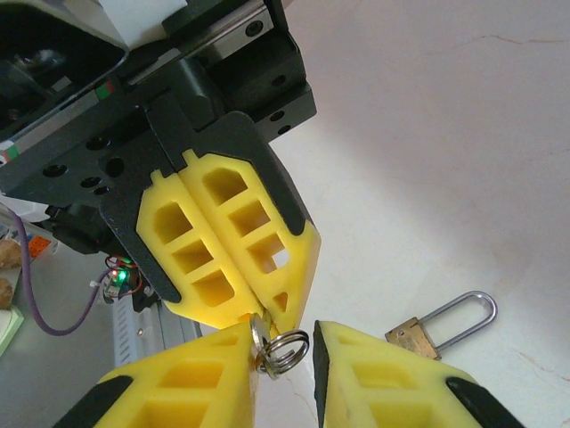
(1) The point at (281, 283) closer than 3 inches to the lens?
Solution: No
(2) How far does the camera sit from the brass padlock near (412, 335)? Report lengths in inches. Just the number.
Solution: 9
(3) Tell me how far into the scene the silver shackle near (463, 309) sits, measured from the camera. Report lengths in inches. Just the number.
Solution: 9
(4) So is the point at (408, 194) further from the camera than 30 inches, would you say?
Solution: No
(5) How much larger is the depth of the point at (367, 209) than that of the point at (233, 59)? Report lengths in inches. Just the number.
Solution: 8
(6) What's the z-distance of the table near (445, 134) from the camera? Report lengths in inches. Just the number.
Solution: 12
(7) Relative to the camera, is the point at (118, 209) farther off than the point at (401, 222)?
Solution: No
